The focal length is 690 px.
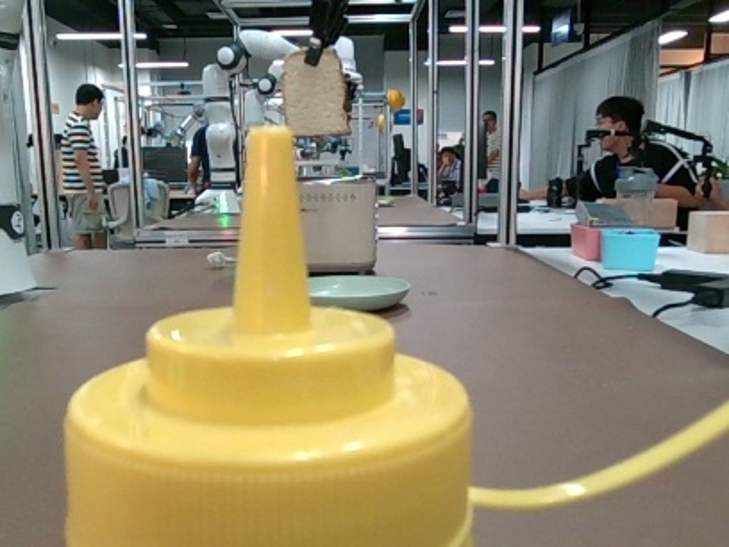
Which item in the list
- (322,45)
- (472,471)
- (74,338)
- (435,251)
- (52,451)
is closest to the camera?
(472,471)

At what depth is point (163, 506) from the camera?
0.078 meters

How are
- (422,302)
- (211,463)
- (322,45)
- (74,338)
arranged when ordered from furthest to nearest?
(322,45) > (422,302) > (74,338) > (211,463)

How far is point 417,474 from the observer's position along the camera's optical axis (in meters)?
0.082

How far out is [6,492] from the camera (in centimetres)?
41.7

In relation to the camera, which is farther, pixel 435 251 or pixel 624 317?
pixel 435 251

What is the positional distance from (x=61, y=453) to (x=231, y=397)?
459 mm

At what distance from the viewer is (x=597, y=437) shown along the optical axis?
51.2 cm

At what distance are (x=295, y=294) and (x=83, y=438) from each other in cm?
3.4

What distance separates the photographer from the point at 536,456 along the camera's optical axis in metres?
0.475

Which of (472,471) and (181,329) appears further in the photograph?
(472,471)

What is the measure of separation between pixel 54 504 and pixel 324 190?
0.906 meters

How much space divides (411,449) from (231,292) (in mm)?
1072

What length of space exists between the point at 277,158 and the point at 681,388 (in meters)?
0.611

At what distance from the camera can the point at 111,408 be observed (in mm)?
89

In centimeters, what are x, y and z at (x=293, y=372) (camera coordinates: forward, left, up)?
(8.3, 0.9, -1.2)

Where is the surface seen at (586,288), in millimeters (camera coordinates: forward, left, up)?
(1133, -360, -25)

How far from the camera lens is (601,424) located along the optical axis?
1.762 ft

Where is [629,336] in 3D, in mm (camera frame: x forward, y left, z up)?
(814, -310, -75)

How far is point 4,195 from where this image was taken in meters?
1.066

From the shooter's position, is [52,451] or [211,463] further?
[52,451]

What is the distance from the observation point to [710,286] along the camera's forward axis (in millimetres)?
1064
